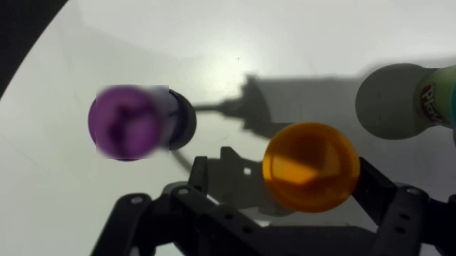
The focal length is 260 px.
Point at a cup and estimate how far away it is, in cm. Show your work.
Location: (310, 167)
Endpoints: (262, 167), (359, 167)
Span in pixels = 359 - 262 = 97 px
True span: about 5.2 cm
Depth = focal length * true span / span in pixels = 260 * 5.2 / 97 = 13.9 cm
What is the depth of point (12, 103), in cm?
22.7
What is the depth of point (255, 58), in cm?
19.1
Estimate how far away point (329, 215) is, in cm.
20.3
